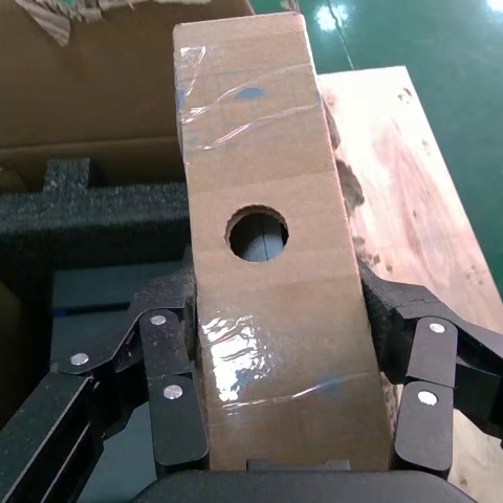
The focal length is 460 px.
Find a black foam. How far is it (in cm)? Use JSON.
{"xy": [73, 225], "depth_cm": 39.9}
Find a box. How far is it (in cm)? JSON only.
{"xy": [296, 411], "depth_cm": 12.5}
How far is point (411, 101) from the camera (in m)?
1.307
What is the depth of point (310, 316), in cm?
13.4
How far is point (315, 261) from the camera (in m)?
0.139
